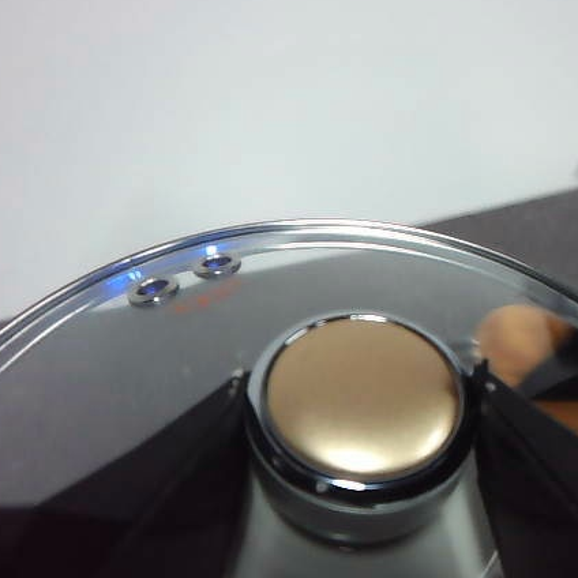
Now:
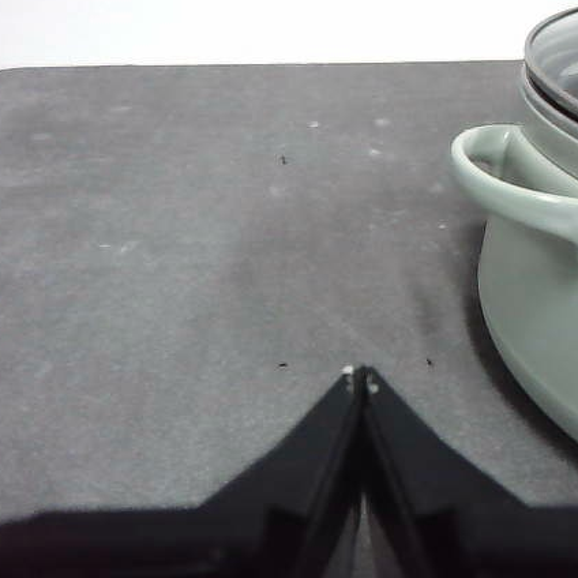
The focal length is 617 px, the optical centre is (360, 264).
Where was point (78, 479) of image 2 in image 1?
out of view
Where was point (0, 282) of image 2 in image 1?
out of view
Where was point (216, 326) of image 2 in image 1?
out of view
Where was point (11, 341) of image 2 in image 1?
out of view
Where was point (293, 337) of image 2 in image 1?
out of view
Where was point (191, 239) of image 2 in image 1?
hidden
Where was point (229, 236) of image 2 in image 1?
hidden
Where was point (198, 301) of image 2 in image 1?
out of view
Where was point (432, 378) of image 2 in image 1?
out of view
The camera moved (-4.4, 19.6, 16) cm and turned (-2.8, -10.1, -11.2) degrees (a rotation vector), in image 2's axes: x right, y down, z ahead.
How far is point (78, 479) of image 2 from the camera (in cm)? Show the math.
Match in image 1: out of view, so can't triangulate
Estimated depth ≈ 25.0 cm
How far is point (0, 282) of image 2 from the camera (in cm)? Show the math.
Match in image 1: out of view, so can't triangulate
Estimated depth ≈ 36.0 cm
